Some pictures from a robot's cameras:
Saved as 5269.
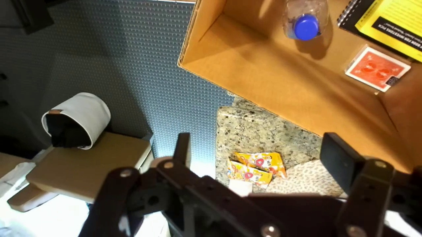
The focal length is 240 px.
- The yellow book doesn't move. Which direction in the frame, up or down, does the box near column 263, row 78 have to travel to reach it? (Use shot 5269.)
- up
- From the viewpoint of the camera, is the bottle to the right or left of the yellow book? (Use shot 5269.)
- left
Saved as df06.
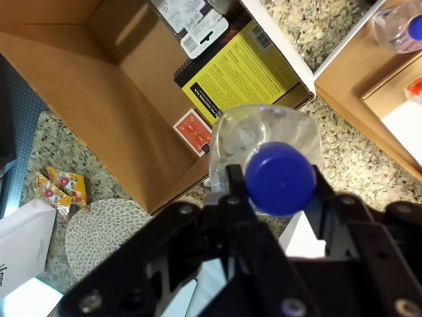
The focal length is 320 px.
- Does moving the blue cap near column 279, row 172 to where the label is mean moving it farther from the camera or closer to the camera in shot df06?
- farther
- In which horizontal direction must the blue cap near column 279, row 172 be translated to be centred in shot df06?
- left
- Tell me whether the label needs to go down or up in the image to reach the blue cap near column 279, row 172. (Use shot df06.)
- down
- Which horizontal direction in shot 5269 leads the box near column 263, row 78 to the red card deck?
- right
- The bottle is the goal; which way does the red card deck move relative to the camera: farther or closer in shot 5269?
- closer
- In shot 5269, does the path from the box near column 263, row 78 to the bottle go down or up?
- up
